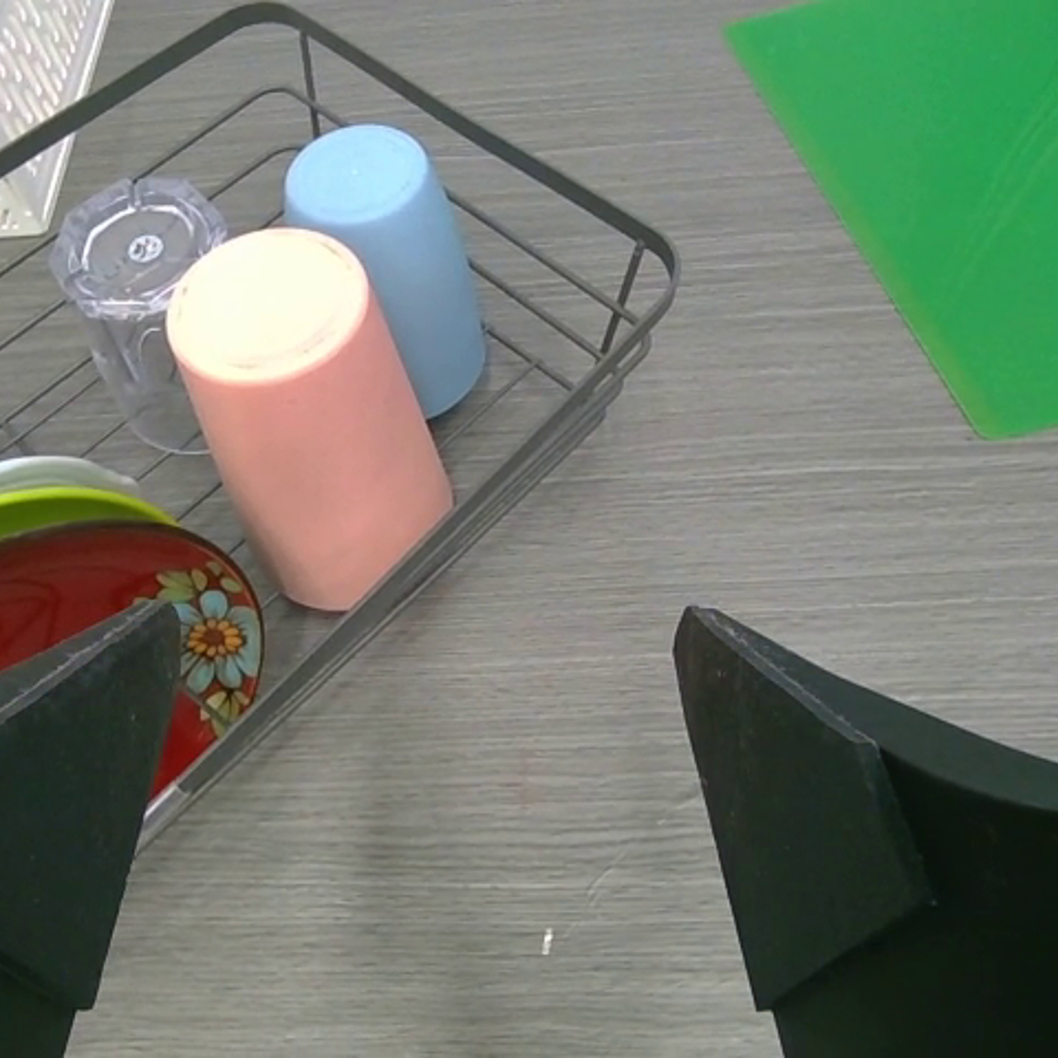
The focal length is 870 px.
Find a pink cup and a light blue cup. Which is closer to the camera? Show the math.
Pink cup: at (327, 457), depth ≈ 26.5 cm
Light blue cup: at (364, 188), depth ≈ 30.0 cm
Comparison: 26.5 < 30.0
Closer: pink cup
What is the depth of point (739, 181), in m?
0.46
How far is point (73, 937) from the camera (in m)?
0.11
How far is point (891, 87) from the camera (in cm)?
48.5
